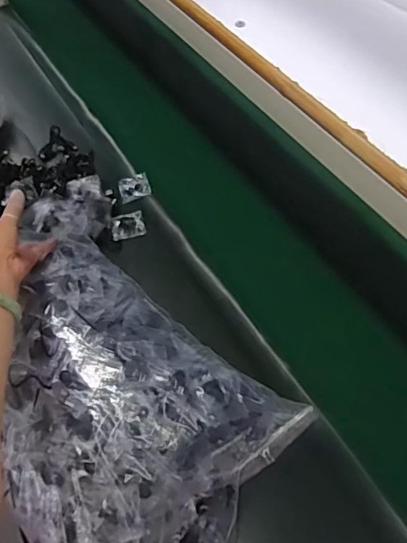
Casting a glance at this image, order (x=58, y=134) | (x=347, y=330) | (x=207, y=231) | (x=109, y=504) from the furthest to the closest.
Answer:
(x=58, y=134), (x=207, y=231), (x=347, y=330), (x=109, y=504)

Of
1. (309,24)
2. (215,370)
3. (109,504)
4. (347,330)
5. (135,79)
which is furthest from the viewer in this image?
(135,79)

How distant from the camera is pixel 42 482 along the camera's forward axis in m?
0.51

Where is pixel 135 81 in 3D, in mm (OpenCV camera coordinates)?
(-150, -419, 1001)

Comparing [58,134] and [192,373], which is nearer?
[192,373]

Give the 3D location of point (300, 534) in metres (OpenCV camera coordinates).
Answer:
(0.115, 0.307, 0.605)

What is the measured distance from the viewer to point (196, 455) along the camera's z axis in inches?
21.23

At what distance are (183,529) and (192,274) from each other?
32.5 centimetres

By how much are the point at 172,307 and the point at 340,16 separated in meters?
0.46

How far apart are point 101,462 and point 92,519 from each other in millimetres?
52

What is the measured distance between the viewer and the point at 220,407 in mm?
539

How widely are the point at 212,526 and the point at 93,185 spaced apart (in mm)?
527

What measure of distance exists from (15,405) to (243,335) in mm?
306

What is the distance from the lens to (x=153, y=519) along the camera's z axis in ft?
1.71

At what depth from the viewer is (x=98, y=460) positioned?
0.51m

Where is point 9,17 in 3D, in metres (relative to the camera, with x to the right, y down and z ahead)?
(-0.504, -0.659, 1.161)

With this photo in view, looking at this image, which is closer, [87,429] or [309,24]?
[309,24]

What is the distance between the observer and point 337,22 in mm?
357

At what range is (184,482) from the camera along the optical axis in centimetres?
54.1

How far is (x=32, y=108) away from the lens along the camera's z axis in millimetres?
945

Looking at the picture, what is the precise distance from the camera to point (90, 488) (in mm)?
502

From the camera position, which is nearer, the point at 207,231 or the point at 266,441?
the point at 266,441

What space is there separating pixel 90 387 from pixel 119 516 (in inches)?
4.89
